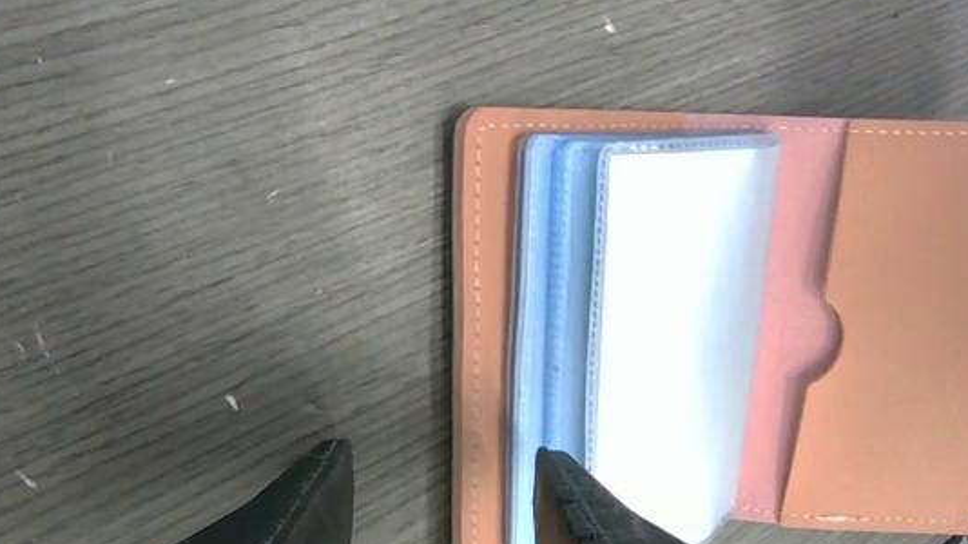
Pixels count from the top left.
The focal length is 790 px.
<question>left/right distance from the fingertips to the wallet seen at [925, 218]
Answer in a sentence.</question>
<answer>I need to move sideways to line up with the wallet seen at [925, 218], and the move is 113mm to the right.</answer>
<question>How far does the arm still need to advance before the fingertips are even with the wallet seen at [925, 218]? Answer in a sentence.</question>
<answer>The approach-axis offset between the TCP and the wallet seen at [925, 218] is 59mm.</answer>
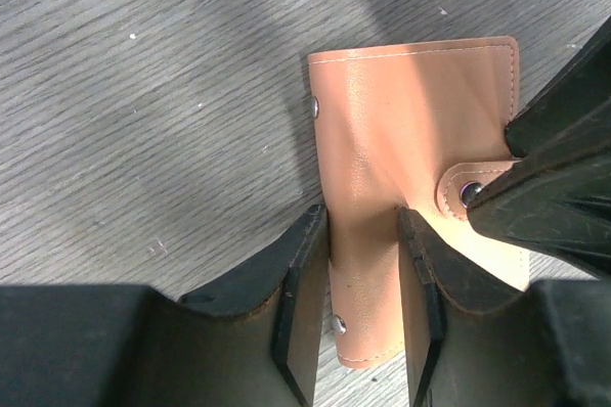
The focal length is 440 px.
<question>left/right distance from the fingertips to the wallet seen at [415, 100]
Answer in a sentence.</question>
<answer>I need to move sideways to line up with the wallet seen at [415, 100], and the move is 18mm to the right.</answer>
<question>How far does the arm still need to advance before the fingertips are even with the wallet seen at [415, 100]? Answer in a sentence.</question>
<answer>The approach-axis offset between the TCP and the wallet seen at [415, 100] is 24mm.</answer>
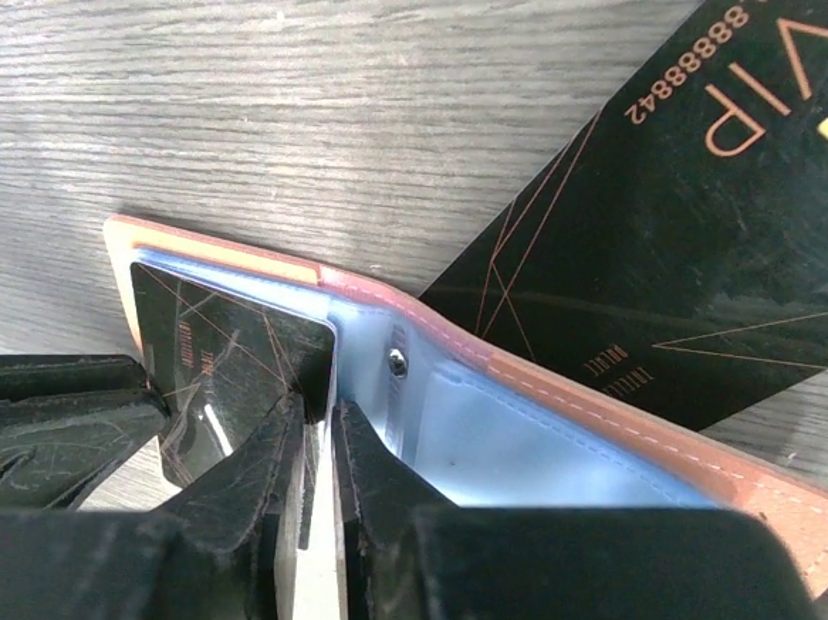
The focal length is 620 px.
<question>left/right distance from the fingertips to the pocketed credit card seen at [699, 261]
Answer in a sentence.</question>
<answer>I need to move sideways to line up with the pocketed credit card seen at [699, 261], and the move is 61mm to the right.</answer>
